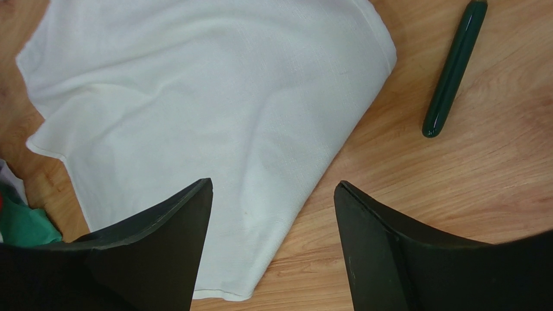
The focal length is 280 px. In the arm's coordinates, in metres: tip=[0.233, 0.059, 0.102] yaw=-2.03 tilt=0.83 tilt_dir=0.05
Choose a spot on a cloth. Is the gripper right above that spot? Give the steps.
Cloth: pixel (189, 90)
Where the gripper would land: (326, 156)
Error right in the image ≈ -0.146 m
Error up in the image ≈ 0.057 m
Image right, in the arm's axes = (cos(yaw), sin(yaw)) = (cos(-2.03), sin(-2.03)) = (-0.443, -0.896)
Image up, in the arm's axes = (-sin(yaw), cos(yaw)) = (0.896, -0.443)
Move = error right * image right + error up * image up = -0.146 * (-0.443, -0.896) + 0.057 * (0.896, -0.443) = (0.116, 0.106) m
New position = tip + move = (0.233, 0.059) + (0.116, 0.106) = (0.349, 0.165) m
Length of the move = sqrt(0.116^2 + 0.106^2) = 0.157 m
Lined up (within 0.02 m)? 0.157 >= 0.02, so no
